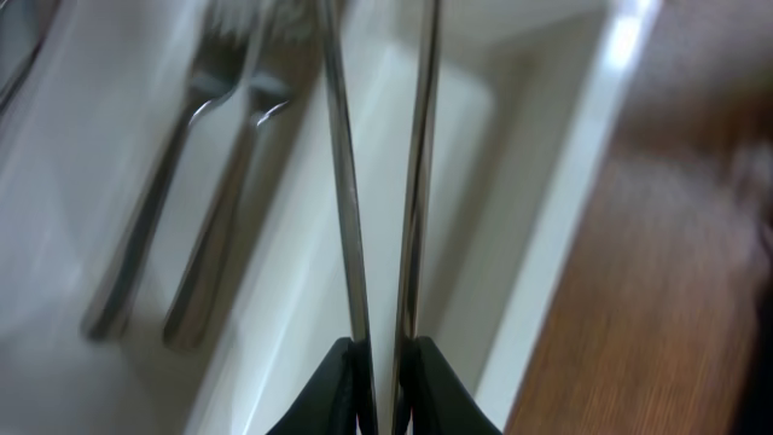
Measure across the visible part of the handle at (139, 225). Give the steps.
Actual span: about 12.1 cm
Opposite edges: (98, 340), (182, 110)
Span in the image = sqrt((182 - 98)^2 + (340 - 110)^2) = 245 px
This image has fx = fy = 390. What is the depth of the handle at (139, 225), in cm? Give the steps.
Distance from the camera = focal length * actual span / span in the image = 390 * 12.1 / 245 = 19.3 cm
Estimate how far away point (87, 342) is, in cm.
19.0
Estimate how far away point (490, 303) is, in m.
0.165
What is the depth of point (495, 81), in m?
0.206
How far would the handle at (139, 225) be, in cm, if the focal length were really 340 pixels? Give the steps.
Distance from the camera = focal length * actual span / span in the image = 340 * 12.1 / 245 = 16.8 cm
